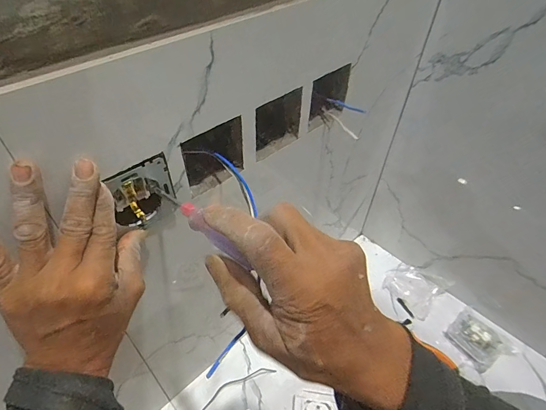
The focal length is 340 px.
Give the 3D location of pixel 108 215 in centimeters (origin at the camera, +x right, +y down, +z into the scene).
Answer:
(-13.1, 0.8, 26.5)

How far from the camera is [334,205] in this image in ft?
2.214

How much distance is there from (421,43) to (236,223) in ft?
1.749

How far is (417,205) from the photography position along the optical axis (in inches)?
29.89

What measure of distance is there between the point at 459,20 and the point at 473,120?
17.3 centimetres

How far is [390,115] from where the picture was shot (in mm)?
672

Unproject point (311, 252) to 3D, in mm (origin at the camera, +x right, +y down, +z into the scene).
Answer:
(23, 29, 209)

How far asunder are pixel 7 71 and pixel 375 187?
0.704 m

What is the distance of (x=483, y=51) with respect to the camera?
1.726 ft

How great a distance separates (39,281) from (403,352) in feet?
0.838

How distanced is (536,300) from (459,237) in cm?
16.5

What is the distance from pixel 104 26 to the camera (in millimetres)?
226

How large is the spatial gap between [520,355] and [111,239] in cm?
80.5

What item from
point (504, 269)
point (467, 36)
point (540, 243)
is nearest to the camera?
point (467, 36)

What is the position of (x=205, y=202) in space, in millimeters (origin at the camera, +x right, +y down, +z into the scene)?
(-76, -3, 371)

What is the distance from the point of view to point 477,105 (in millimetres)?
598

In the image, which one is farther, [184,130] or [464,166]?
[464,166]

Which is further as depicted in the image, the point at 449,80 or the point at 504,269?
the point at 504,269

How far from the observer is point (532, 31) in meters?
0.475

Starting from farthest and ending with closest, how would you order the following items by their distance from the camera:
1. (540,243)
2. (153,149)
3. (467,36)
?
1. (540,243)
2. (467,36)
3. (153,149)

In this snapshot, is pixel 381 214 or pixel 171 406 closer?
pixel 171 406

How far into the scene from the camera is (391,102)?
0.652 meters

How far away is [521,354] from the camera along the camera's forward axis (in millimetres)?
708
